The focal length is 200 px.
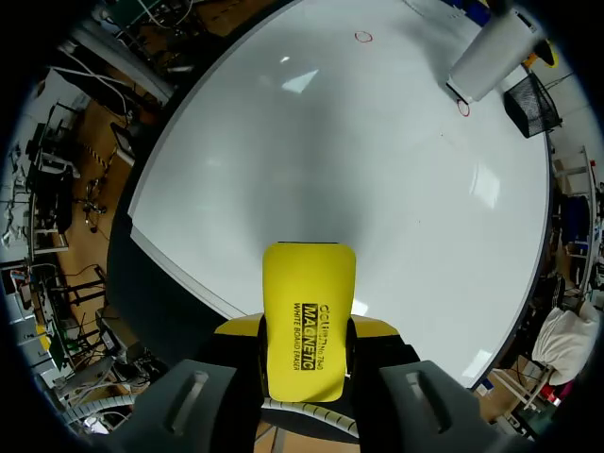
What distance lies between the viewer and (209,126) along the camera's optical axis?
17.8 cm

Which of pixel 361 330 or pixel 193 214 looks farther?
pixel 193 214

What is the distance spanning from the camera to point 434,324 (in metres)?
0.17

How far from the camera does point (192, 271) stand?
7.13 inches

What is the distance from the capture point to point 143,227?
185mm

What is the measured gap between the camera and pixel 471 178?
16.2 cm

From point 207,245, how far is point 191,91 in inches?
8.05

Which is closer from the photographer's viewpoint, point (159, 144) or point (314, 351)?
point (314, 351)

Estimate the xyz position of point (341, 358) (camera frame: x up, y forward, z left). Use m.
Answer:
(-0.069, 0.091, -0.019)

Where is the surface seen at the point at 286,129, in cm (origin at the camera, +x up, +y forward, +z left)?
(9.7, 17.3, 2.0)

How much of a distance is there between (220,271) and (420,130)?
0.820 feet

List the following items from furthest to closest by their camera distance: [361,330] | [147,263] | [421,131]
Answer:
[147,263] > [421,131] > [361,330]

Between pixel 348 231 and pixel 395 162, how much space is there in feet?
0.27

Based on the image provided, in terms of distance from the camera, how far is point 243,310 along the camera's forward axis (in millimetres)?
178

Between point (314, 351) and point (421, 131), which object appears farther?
point (421, 131)

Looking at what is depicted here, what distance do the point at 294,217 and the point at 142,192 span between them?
0.20 m

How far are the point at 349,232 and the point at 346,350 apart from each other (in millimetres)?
103

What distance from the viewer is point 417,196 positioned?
0.17 meters

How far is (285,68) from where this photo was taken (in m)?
0.17

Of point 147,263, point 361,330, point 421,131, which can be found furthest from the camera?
point 147,263

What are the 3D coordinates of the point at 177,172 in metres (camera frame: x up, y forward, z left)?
(0.065, 0.181, 0.143)

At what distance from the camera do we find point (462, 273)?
16.4cm

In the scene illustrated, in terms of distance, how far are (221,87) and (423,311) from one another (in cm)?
33.9
